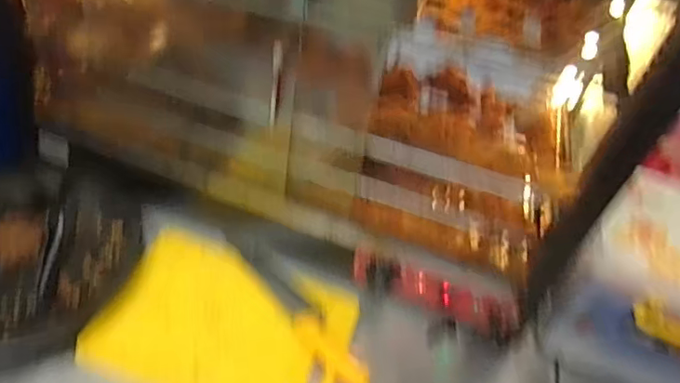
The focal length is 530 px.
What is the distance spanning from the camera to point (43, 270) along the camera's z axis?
29.74 inches

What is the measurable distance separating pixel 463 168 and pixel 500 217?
0.327ft

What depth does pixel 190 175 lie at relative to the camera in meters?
0.818

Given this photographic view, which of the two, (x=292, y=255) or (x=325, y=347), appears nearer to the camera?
(x=325, y=347)

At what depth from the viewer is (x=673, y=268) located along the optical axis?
80.7 cm

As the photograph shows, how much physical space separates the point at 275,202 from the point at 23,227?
0.398m

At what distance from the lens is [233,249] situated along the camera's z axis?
0.878 m

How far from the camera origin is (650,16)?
2.362 feet

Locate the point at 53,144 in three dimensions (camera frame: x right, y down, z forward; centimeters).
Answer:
(-49.9, -8.1, 86.9)

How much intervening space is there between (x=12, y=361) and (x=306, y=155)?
0.476 meters

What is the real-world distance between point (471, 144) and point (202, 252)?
45.0cm

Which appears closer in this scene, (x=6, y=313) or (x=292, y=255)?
(x=6, y=313)

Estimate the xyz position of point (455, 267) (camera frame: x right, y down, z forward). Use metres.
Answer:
(0.163, 0.108, 0.799)

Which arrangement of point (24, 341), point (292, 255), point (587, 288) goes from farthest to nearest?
point (292, 255)
point (587, 288)
point (24, 341)

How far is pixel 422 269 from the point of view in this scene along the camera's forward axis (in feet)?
2.647

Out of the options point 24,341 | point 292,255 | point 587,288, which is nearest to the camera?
point 24,341

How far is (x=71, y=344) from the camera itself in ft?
2.313

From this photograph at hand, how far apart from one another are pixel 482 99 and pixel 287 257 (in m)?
0.390

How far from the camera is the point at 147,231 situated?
0.858 meters

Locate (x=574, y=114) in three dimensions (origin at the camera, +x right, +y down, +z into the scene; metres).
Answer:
(0.360, -0.121, 0.867)

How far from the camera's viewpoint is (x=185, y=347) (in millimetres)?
733

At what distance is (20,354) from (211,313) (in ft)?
0.850

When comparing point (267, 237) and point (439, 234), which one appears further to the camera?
point (267, 237)
